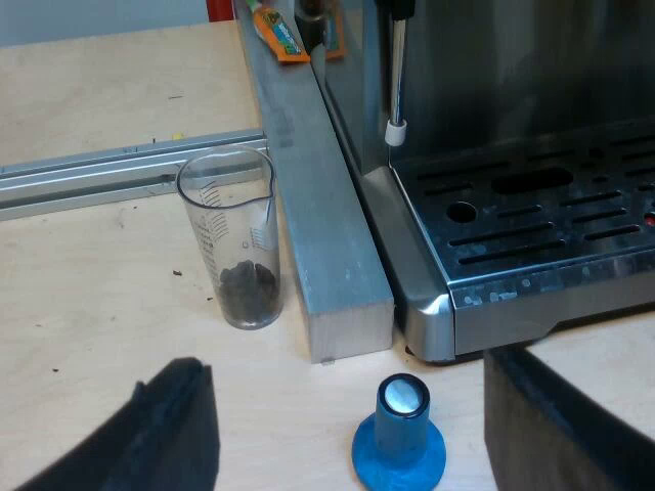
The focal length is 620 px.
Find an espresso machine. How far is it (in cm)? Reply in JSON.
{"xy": [513, 154], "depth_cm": 42.6}
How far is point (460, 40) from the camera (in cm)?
36.9
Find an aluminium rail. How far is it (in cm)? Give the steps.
Location: (91, 174)
Endpoints: (127, 148), (136, 198)
Size in the image = sqrt((136 - 127)**2 + (198 - 148)**2) = 51 px
True size ~ 3.9 cm
Depth = focal length * true size / size in the image = 620 * 3.9 / 51 = 47.4 cm
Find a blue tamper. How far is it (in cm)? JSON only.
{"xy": [400, 439], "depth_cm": 29.5}
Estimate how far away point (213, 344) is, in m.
0.394
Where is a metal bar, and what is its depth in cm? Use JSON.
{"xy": [317, 224], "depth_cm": 39.3}
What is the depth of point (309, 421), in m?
0.356
